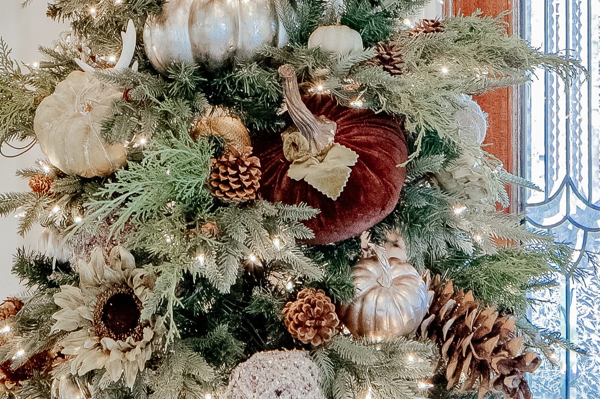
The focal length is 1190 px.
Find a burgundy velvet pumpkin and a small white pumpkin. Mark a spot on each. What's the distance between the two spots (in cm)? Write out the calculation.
Burgundy velvet pumpkin: at (362, 178), depth ≈ 150.7 cm
Small white pumpkin: at (78, 127), depth ≈ 156.1 cm
Offset across the image ≈ 37.2 cm
Depth offset = 156.1 - 150.7 = 5.4 cm
Straight-line distance = √(offset across the image² + depth offset²) = √(37.2² + 5.4²) = 37.6 cm
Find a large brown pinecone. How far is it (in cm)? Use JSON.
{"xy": [477, 345], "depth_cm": 164.2}
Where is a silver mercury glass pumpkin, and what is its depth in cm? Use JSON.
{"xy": [213, 24], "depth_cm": 152.8}
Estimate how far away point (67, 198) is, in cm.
162.7
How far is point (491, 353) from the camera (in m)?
1.636
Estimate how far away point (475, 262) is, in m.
1.816
